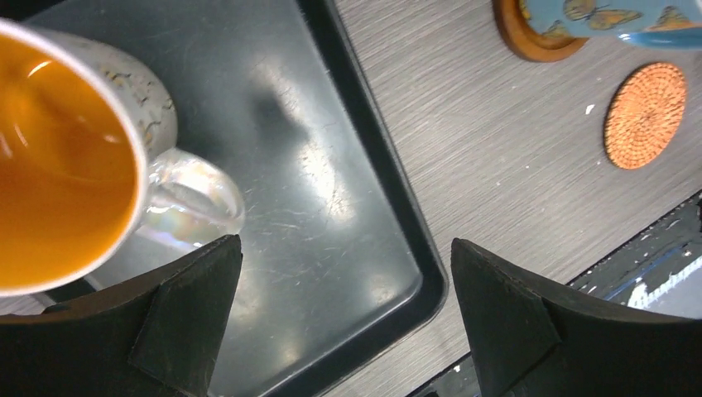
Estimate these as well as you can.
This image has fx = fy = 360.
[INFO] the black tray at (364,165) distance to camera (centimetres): 28.0
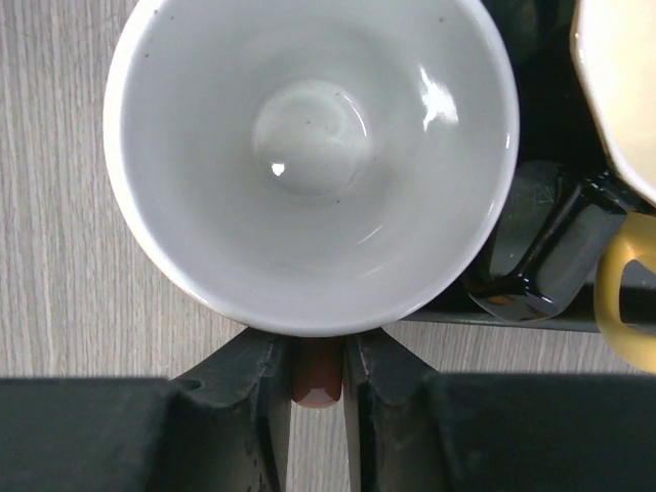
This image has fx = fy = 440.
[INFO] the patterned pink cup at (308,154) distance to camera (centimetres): 15.5
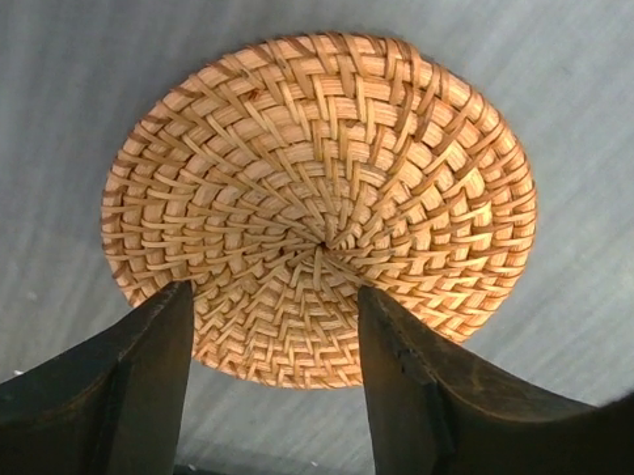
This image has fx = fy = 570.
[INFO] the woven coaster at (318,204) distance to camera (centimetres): 13.3
